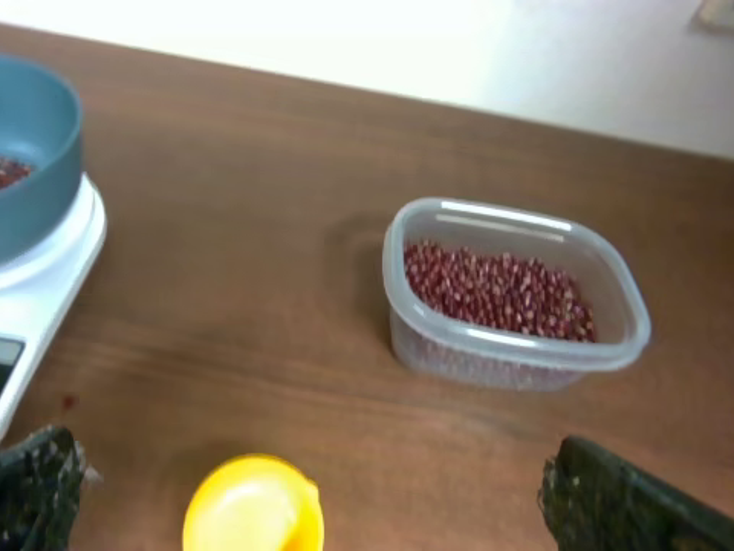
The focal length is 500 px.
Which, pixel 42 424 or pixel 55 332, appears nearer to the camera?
pixel 42 424

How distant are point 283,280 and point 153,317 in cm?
9.7

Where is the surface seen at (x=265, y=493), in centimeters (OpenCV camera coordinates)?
(-5.0, 10.6, 23.8)

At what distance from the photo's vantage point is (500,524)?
0.288 metres

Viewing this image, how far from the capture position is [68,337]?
301mm

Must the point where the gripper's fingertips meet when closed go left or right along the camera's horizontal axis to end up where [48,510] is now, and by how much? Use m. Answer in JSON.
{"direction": "left", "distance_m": 0.045}

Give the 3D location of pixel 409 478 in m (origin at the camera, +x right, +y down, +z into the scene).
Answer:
(0.024, 0.118, 0.293)

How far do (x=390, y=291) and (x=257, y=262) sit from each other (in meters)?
0.131

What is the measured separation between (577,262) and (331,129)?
0.284 m

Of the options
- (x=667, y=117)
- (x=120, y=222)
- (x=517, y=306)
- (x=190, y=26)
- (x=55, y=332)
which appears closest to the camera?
(x=55, y=332)

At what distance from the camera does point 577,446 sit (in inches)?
3.59

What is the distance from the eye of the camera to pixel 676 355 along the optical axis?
40.7 centimetres

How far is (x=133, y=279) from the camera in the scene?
13.48 inches

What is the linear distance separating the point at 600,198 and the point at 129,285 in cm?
46.5

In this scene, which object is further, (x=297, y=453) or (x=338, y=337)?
(x=338, y=337)

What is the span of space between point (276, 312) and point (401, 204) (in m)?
0.174

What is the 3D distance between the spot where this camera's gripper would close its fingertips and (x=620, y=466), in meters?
0.051

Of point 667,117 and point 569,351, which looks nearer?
point 569,351

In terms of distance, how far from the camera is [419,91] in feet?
1.966

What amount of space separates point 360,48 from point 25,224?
1.384ft

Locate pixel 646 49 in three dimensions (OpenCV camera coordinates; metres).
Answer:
(0.299, -0.243, 0.560)

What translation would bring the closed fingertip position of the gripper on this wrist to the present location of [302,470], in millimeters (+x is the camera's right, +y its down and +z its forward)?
(-28, 77, 187)

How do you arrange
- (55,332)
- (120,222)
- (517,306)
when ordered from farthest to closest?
1. (120,222)
2. (517,306)
3. (55,332)

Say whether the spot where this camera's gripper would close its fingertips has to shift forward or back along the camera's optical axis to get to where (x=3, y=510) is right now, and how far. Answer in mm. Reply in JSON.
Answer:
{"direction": "back", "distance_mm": 26}

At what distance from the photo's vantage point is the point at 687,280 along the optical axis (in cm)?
47.5

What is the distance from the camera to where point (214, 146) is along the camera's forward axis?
1.524ft

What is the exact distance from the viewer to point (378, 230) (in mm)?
431
